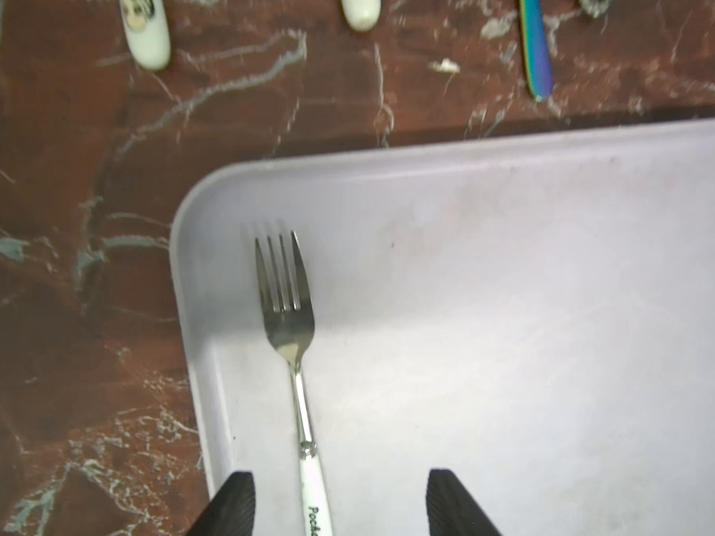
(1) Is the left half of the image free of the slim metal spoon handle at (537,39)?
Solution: yes
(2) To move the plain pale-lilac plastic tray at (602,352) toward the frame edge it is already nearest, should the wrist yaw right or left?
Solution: left
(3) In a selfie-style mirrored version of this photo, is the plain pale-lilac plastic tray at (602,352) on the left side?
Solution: yes
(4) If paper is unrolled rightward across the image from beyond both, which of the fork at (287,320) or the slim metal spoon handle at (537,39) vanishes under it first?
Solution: the fork
